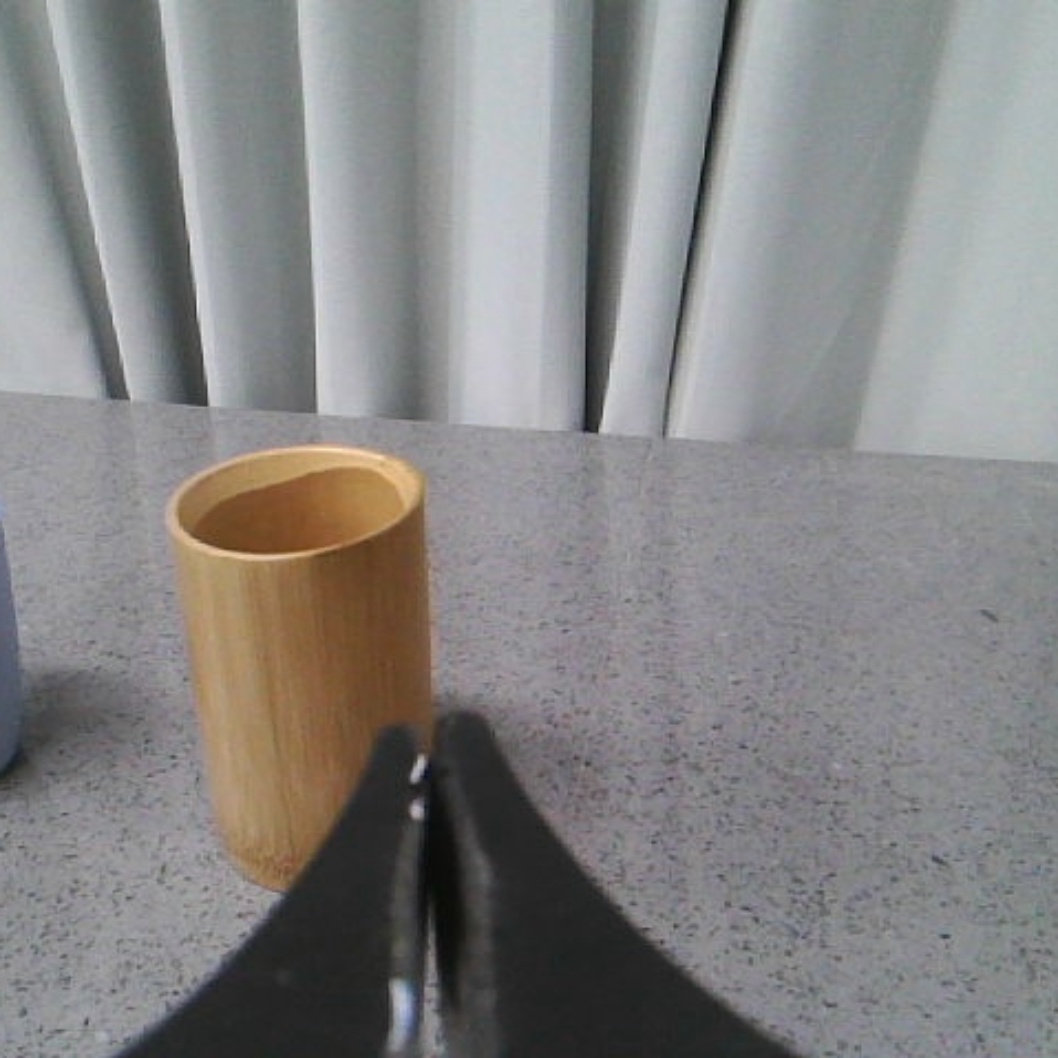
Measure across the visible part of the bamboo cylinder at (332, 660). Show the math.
True size ≈ 7.3 cm
Edges: (195, 682), (429, 645)
Size in the image = √((429 − 195)² + (682 − 645)²) = 237 px
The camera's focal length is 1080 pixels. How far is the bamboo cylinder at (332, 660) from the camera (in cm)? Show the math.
Distance = focal length × true size ÷ size in the image = 1080 × 7.3 ÷ 237 = 33.3 cm
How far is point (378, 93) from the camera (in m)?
0.676
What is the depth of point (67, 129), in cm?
74.0
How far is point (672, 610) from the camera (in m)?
0.514
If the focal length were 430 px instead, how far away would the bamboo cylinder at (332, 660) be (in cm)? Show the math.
Distance = focal length × true size ÷ size in the image = 430 × 7.3 ÷ 237 = 13.2 cm
